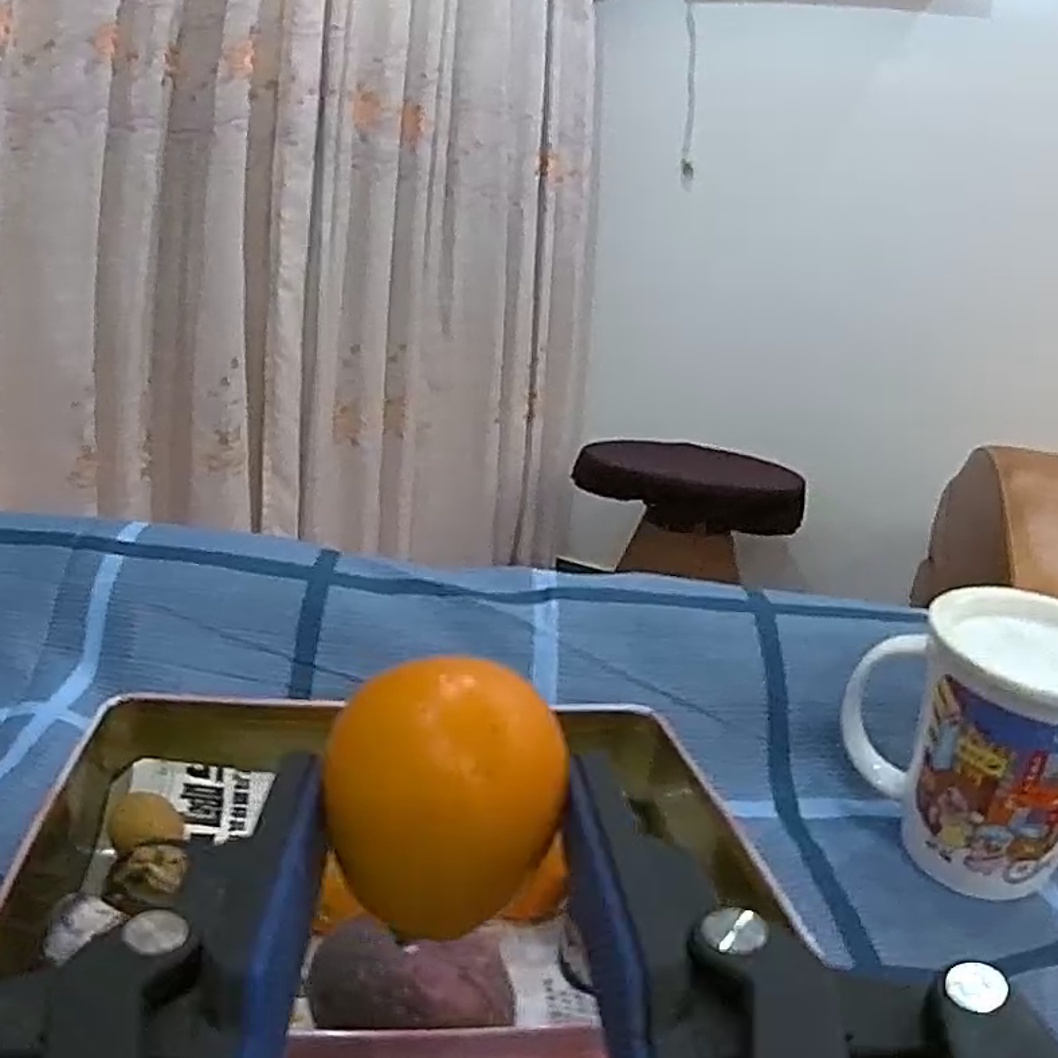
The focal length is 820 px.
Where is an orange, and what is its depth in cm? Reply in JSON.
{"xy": [443, 770], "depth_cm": 10.3}
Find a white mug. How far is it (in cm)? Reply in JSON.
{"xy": [1033, 685], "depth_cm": 21.6}
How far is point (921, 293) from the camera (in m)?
1.960
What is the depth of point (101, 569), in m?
0.381
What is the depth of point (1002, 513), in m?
1.054
